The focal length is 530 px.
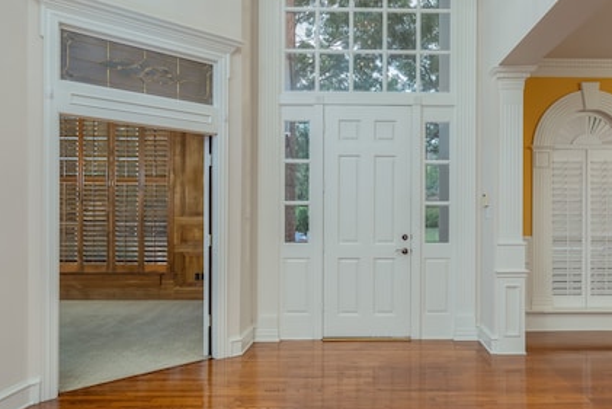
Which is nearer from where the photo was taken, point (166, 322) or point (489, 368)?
point (489, 368)

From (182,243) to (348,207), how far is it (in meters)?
3.65

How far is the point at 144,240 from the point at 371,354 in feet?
15.1

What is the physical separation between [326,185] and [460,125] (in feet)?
4.90

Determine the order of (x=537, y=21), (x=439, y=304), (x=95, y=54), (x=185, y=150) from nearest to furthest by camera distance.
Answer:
(x=537, y=21)
(x=95, y=54)
(x=439, y=304)
(x=185, y=150)

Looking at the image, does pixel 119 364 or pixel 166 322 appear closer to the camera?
pixel 119 364

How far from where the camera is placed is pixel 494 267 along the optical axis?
15.5 ft

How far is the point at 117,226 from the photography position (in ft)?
27.0

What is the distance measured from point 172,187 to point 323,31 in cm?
375

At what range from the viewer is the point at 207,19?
4.70 m

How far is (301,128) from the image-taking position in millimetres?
5455

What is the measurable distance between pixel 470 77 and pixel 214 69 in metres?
2.50

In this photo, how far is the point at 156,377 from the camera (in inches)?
171

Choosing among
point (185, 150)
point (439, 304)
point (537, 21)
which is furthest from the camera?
point (185, 150)

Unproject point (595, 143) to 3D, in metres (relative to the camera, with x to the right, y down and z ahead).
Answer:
(3.16, -0.67, 5.48)

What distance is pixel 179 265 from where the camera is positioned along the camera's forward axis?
8.15 metres

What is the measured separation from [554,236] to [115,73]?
4507mm

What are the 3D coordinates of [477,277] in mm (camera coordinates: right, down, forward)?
(1747, 741, 5209)

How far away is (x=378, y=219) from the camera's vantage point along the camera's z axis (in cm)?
535

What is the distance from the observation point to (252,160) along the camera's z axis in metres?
5.37

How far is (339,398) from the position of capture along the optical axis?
12.2ft

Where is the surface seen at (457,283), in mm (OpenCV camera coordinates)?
(1550, 805, 5263)

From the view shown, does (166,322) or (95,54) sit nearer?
(95,54)
